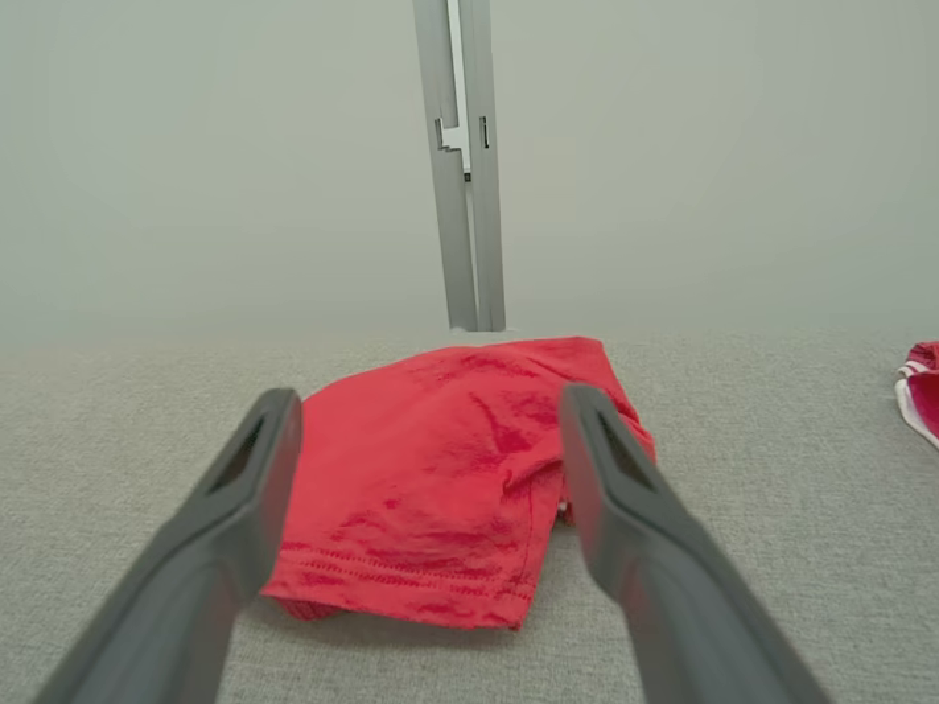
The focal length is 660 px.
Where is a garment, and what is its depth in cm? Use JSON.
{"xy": [433, 482], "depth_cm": 26.3}
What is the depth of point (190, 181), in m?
0.870
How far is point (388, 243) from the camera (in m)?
0.841
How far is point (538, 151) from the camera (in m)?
0.738
